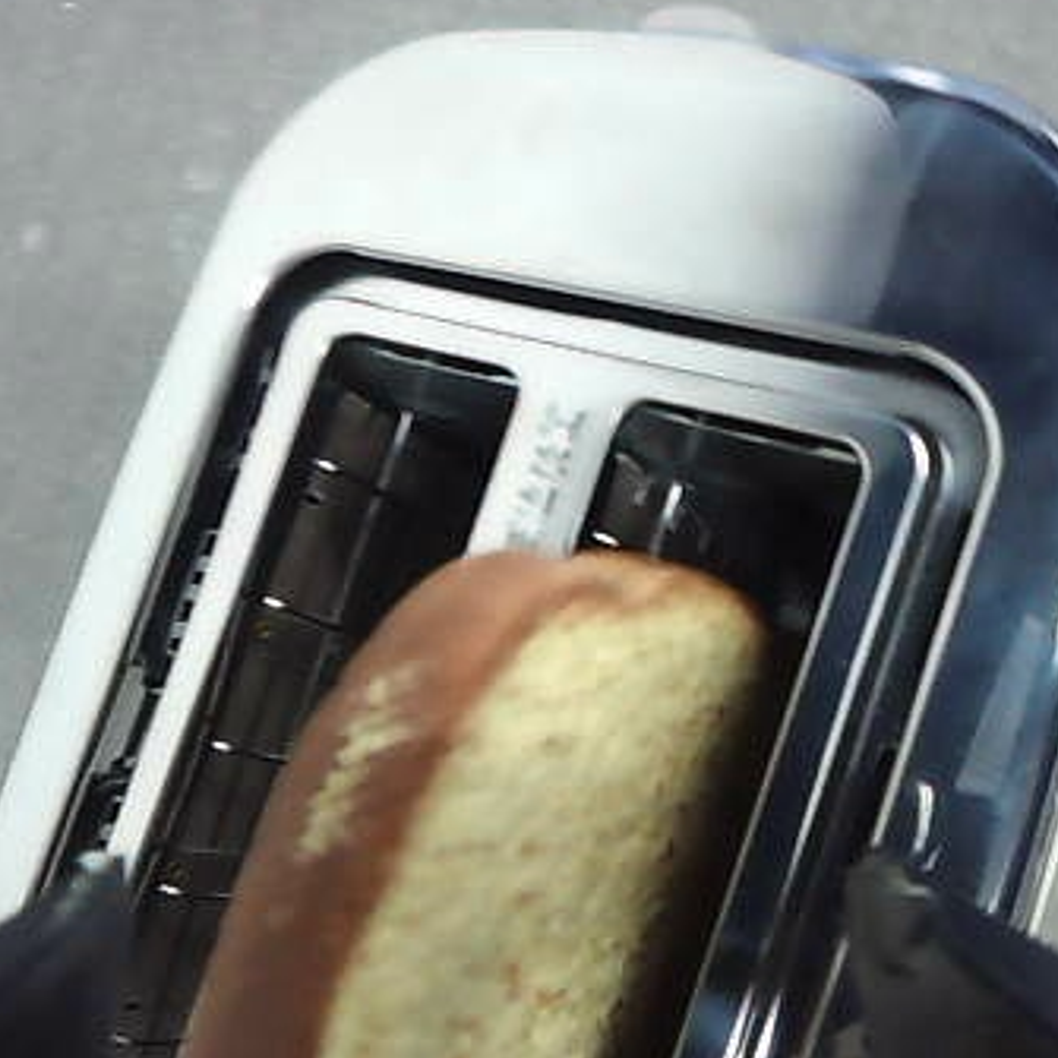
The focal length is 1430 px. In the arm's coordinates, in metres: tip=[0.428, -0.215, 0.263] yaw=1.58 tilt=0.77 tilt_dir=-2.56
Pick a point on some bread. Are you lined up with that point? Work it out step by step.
Bread: at (487, 860)
Going straight down, the gripper lands at: (716, 928)
Error right in the picture ≈ -0.017 m
Error up in the picture ≈ 0.007 m
Picture right, in the arm's axes = (cos(yaw), sin(yaw)) = (cos(1.58), sin(1.58)) = (-0.009, 1.000)
Picture up, in the arm's axes = (-sin(yaw), cos(yaw)) = (-1.000, -0.009)
Move = error right · picture right + error up · picture up = -0.017 · (-0.009, 1.000) + 0.007 · (-1.000, -0.009) = (-0.007, -0.017) m
Target = tip + move = (0.428, -0.215) + (-0.007, -0.017) = (0.421, -0.232) m
Length of the move = √((-0.007)² + (-0.017)²) = 0.018 m
Lined up (within 0.02 m)? 0.018 < 0.02, so yes
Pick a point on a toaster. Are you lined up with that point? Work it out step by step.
Toaster: at (797, 323)
Going straight down, the gripper lands at: (716, 928)
Error right in the picture ≈ 0.017 m
Error up in the picture ≈ 0.081 m
Picture right, in the arm's axes = (cos(yaw), sin(yaw)) = (cos(1.58), sin(1.58)) = (-0.009, 1.000)
Picture up, in the arm's axes = (-sin(yaw), cos(yaw)) = (-1.000, -0.009)
Move = error right · picture right + error up · picture up = 0.017 · (-0.009, 1.000) + 0.081 · (-1.000, -0.009) = (-0.081, 0.016) m
Target = tip + move = (0.428, -0.215) + (-0.081, 0.016) = (0.347, -0.199) m
Length of the move = √((-0.081)² + 0.016²) = 0.083 m
Lined up (within 0.02 m)? 0.083 ≥ 0.02, so no
